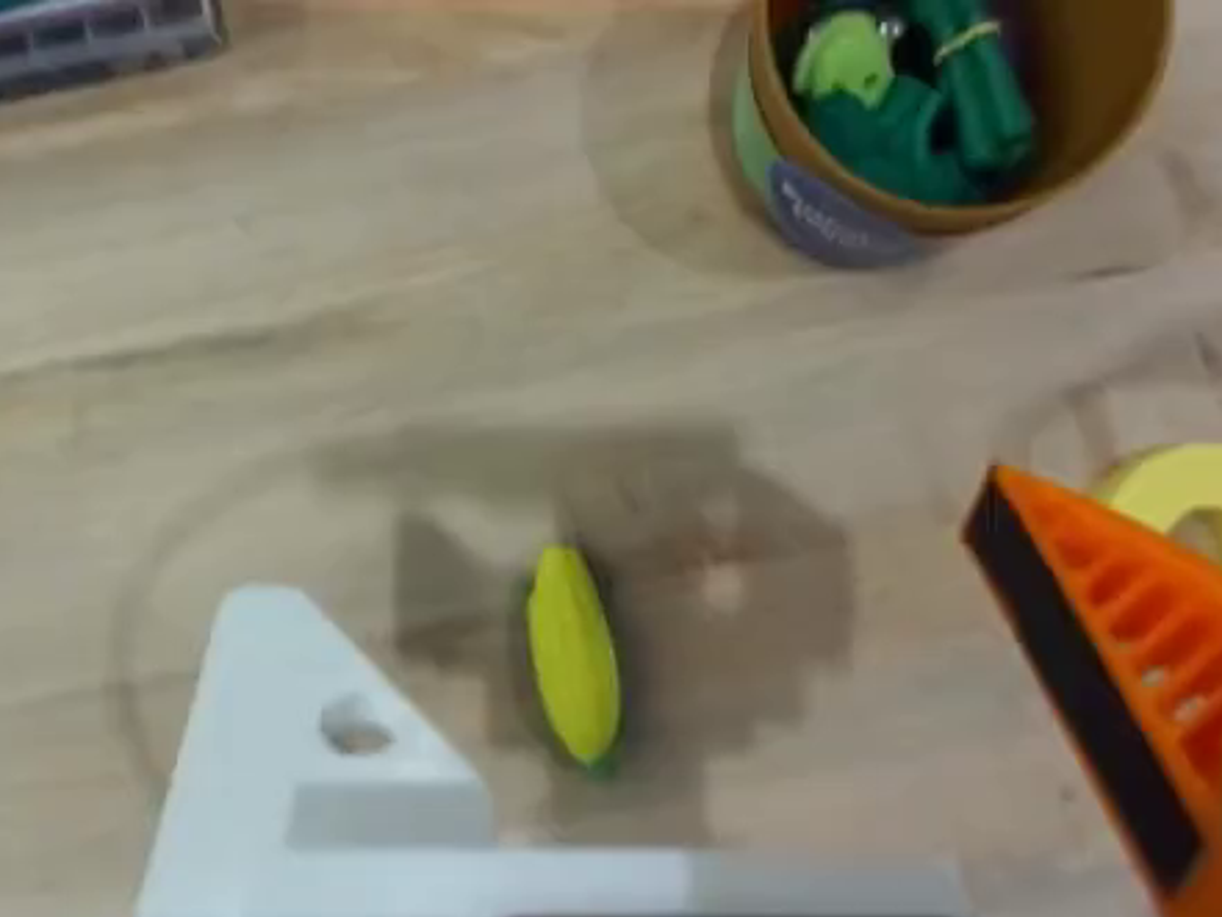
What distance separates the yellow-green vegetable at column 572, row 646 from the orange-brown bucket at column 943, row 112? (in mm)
That's roughly 261 millimeters.
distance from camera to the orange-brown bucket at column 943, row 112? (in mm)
It's roughly 404 millimeters from the lens.
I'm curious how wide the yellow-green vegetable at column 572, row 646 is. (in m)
It measures about 0.033 meters.
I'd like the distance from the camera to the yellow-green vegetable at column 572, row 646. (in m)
Around 0.400 meters.
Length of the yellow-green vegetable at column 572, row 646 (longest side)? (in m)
Roughly 0.088 meters at its longest.
